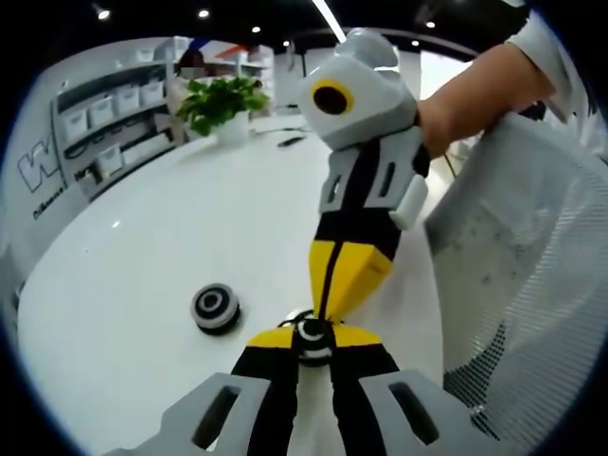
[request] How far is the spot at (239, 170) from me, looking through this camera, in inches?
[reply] The camera is 16.8 in from the spot at (239, 170).
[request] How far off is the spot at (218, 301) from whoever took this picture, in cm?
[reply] I'd say 13.8 cm.
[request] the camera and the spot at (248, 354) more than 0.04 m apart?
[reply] yes
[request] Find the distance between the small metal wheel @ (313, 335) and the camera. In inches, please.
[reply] 4.7 in or so.
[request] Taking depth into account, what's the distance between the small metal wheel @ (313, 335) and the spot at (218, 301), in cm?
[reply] Best guess: 7.6 cm.
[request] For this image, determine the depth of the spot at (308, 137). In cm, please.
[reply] About 66.1 cm.
